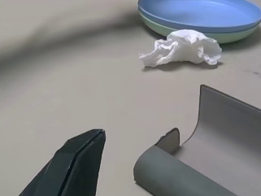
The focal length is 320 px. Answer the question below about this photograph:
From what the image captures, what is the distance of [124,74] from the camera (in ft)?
1.257

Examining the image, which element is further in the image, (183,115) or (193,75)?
(193,75)

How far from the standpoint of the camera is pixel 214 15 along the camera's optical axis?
1.764 ft

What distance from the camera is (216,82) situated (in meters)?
0.371

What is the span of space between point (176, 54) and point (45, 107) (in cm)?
17.4

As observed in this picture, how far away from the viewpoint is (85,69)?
0.390 metres

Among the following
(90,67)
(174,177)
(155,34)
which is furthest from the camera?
(155,34)

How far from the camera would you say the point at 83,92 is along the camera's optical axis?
0.347 m

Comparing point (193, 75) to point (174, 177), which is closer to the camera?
point (174, 177)

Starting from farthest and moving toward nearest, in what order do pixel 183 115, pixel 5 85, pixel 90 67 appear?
pixel 90 67 → pixel 5 85 → pixel 183 115

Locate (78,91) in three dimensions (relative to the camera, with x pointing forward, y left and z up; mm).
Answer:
(348, 55, 6)

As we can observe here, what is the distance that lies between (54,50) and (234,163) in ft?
0.917

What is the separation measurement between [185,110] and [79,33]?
0.746 ft

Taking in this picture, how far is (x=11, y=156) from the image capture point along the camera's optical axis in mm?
262

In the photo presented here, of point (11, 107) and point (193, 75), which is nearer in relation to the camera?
point (11, 107)

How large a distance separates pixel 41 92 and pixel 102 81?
0.218 feet

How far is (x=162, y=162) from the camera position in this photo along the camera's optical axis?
0.742 ft

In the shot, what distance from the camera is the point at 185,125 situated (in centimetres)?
30.3

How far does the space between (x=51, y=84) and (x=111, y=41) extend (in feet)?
0.438

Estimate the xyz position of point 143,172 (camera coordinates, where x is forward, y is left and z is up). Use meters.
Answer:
(0.229, -0.009, -0.054)

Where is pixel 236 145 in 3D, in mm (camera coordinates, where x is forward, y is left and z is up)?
(265, -89, -40)

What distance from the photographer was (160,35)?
486mm

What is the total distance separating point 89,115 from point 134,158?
7.4 centimetres
